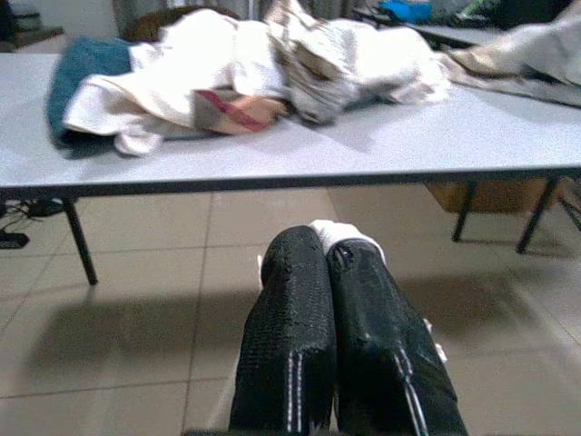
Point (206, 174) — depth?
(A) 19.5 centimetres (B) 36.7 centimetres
(B)

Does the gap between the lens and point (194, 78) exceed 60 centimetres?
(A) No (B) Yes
(A)

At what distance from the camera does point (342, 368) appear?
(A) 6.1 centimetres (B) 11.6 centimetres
(A)

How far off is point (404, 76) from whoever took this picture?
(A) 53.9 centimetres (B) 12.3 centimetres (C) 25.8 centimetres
(A)

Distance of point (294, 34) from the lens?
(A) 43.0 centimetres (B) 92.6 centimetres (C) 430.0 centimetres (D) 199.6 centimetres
(A)

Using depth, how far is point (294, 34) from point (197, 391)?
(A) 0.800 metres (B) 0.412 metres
(A)

